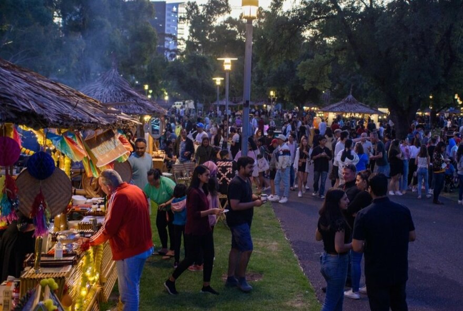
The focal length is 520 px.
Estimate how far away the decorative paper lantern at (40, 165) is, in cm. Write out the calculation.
Opposite edges: (26, 167), (55, 167)
Physical size ≈ 31.4 cm
Apparent size = 55 − 26 = 29 px
Depth = focal length × physical size / apparent size = 520 × 31.4 / 29 = 563.0 cm
